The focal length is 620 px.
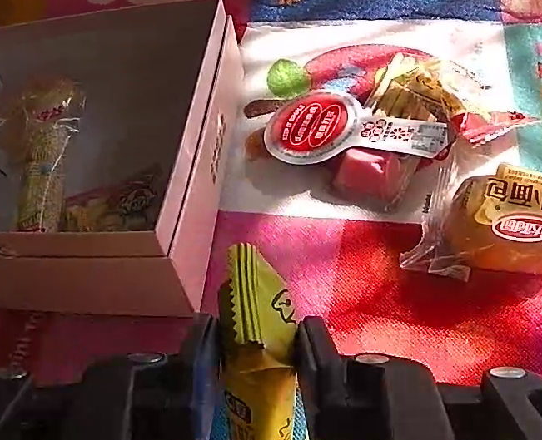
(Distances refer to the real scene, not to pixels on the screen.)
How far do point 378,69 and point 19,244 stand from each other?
265 millimetres

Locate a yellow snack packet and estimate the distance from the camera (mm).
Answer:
(260,370), 121 mm

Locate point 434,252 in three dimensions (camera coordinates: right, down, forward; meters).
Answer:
(0.085, 0.017, 0.316)

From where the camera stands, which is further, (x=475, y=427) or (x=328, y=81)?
(x=328, y=81)

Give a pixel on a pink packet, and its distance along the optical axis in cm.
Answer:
(368,175), 33.8 cm

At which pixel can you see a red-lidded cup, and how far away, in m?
(314, 129), 0.360 m

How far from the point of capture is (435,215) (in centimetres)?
33.0

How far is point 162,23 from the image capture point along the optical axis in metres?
0.399

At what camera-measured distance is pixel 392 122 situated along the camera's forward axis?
34.3 cm

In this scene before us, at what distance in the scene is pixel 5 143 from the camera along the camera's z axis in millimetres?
373

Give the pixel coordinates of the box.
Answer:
(47, 254)

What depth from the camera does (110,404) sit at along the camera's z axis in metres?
0.081

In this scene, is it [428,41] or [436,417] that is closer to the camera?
[436,417]

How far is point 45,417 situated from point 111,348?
235mm

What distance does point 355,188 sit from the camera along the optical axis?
346mm

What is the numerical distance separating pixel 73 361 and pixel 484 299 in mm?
211

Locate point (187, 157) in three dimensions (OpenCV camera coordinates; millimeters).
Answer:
(-41, -31, 307)

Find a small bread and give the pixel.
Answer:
[514,224]

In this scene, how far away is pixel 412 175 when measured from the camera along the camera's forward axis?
350 mm

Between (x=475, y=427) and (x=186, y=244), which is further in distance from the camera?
(x=186, y=244)

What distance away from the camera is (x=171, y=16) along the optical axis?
394mm

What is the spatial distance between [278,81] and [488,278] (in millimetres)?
203
